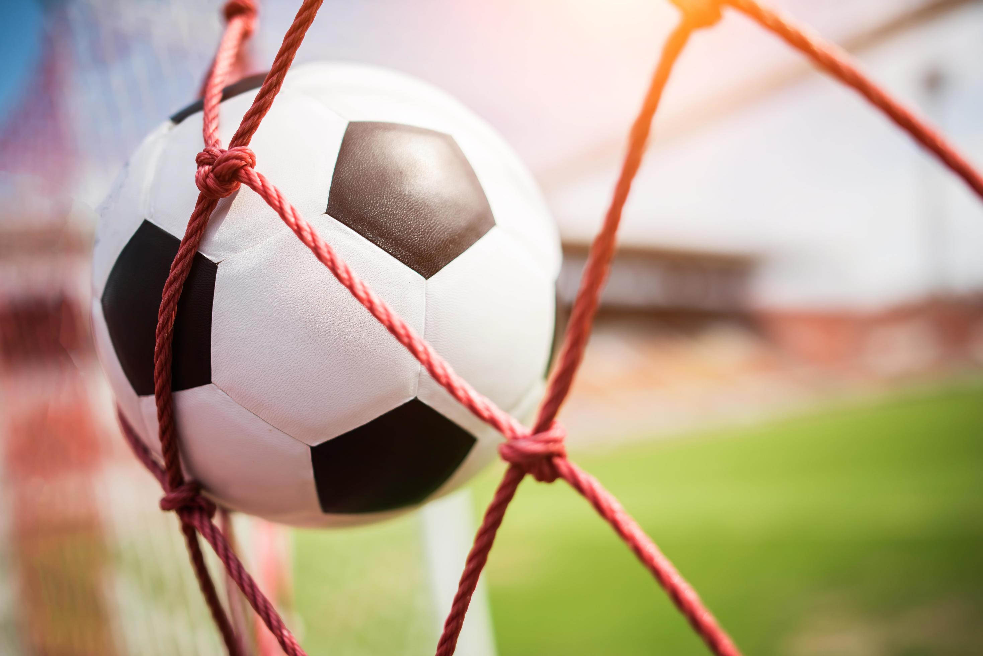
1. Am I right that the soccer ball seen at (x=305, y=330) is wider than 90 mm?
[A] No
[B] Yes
[B]
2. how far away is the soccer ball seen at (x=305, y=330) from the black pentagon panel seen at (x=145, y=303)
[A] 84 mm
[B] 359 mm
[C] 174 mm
[A]
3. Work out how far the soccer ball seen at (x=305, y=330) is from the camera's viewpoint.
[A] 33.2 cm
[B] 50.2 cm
[A]
